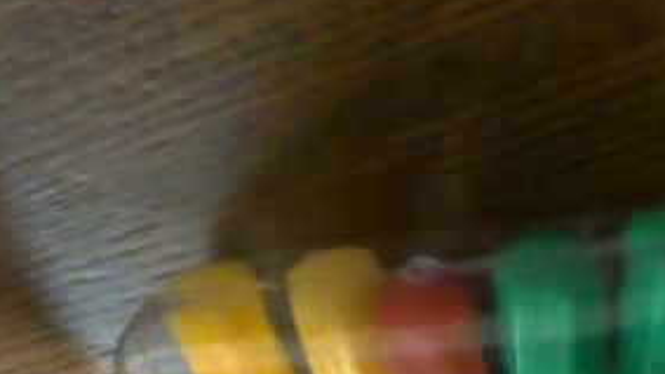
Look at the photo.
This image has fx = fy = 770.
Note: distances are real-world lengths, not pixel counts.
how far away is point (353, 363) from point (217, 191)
0.030 metres.
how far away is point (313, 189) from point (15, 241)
0.042 metres.
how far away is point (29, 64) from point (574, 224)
0.069 metres.
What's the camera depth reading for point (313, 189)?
0.098 metres.
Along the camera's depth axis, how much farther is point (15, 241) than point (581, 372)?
0.033 metres.
